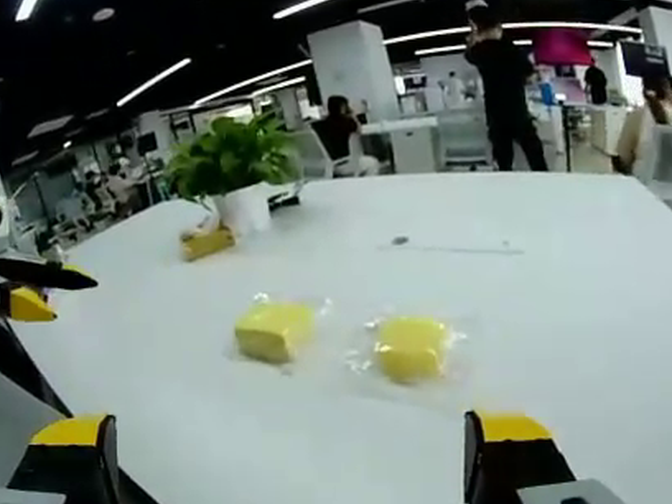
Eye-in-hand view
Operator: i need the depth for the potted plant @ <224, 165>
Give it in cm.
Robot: The depth is 80.3 cm.
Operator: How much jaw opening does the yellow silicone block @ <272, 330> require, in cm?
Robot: I'd say 9.7 cm.
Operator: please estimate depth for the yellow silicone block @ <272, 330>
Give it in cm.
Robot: The yellow silicone block @ <272, 330> sits about 42.5 cm away.
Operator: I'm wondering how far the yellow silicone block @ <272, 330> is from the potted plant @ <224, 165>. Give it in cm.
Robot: Approximately 51.4 cm.
